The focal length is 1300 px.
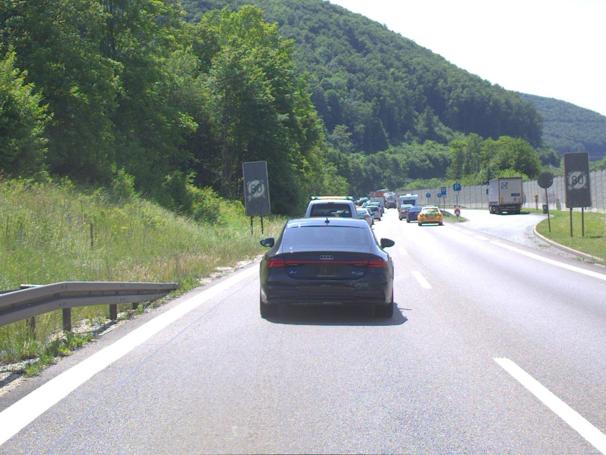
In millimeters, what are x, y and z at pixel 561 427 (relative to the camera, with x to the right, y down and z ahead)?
(1842, 1414, 9270)

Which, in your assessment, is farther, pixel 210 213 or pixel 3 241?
pixel 210 213

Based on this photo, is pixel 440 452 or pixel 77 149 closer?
pixel 440 452

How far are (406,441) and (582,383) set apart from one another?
137 inches

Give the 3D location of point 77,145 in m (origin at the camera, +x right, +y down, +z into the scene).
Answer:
(-8.80, -3.18, 50.56)

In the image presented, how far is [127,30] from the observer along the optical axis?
206ft

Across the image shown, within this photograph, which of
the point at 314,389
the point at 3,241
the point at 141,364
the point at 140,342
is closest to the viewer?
the point at 314,389

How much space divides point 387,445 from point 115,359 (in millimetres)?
5348

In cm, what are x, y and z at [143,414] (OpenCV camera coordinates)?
(-119, 139, 967)

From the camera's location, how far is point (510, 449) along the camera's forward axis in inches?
333

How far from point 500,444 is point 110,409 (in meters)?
3.04

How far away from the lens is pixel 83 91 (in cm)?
5232

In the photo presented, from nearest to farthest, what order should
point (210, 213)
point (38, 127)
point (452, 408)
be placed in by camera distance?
point (452, 408), point (38, 127), point (210, 213)

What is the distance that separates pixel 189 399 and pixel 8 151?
34845 mm

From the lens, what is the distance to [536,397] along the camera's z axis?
1071cm

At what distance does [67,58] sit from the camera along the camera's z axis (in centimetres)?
5168

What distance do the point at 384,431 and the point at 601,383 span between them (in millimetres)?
3353

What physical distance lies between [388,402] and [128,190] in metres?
39.6

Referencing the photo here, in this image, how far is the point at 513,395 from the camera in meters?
10.8

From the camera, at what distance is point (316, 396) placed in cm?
1071

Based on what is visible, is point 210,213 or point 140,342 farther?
point 210,213

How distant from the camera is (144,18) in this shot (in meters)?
60.9

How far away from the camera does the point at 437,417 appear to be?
9.65 m
